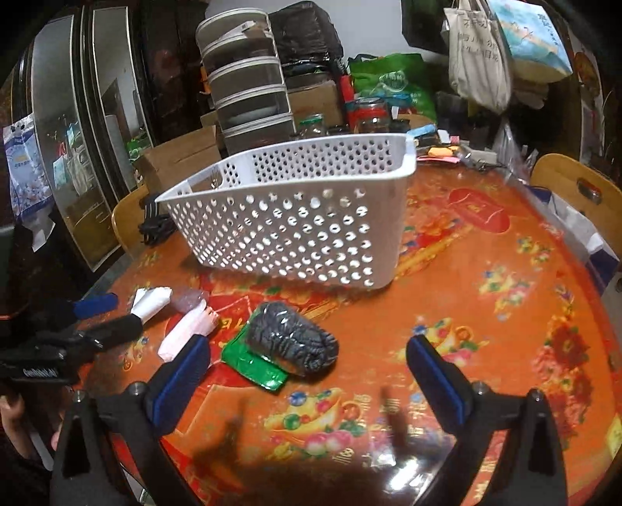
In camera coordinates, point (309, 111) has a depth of ninety centimetres.
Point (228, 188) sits nineteen centimetres from the camera.
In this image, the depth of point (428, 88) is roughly seventy-eight centimetres.
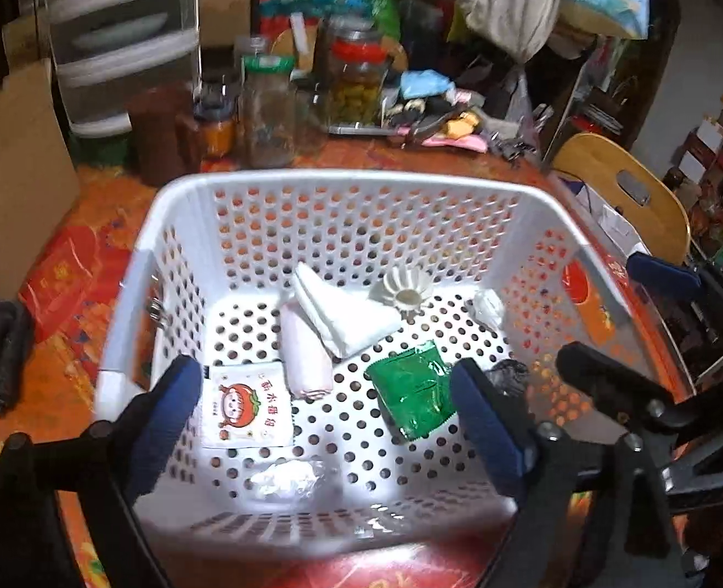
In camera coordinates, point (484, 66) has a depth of seventy-four centimetres.
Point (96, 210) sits thirty-two centimetres from the camera.
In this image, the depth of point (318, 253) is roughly twenty-six centimetres.
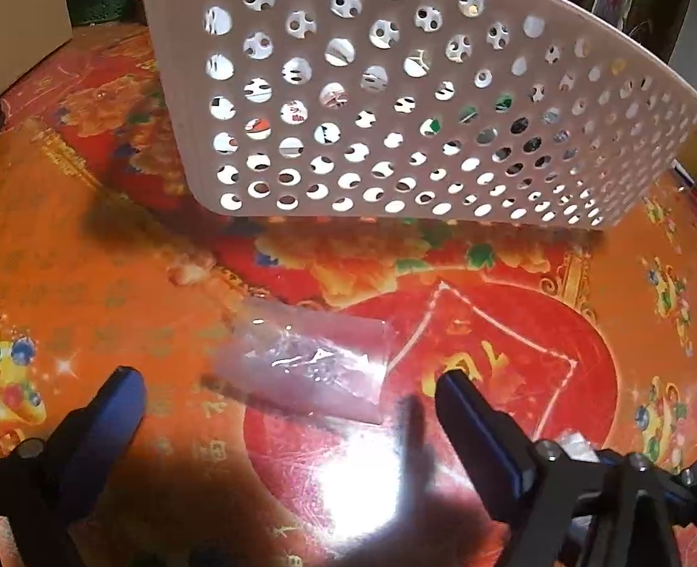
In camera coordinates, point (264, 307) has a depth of thirteen centimetres.
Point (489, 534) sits eleven centimetres from the camera.
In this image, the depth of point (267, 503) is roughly ten centimetres.
